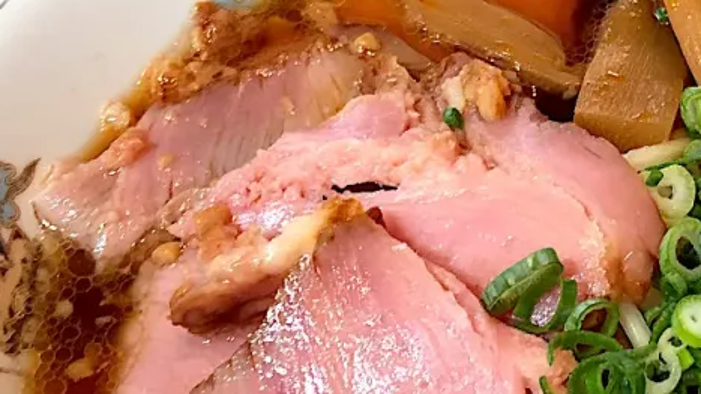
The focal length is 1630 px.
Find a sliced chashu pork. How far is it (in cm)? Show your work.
Pixel: (409, 196)
Edge pixels: (126, 328), (605, 143)
Apparent size = sqrt((605 - 126)^2 + (328 - 143)^2) = 513 px
Actual size ≈ 7.3 cm
Depth = focal length * actual size / apparent size = 1630 * 7.3 / 513 = 23.2 cm
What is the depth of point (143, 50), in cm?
25.2
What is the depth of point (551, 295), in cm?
22.2
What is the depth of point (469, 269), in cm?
22.8
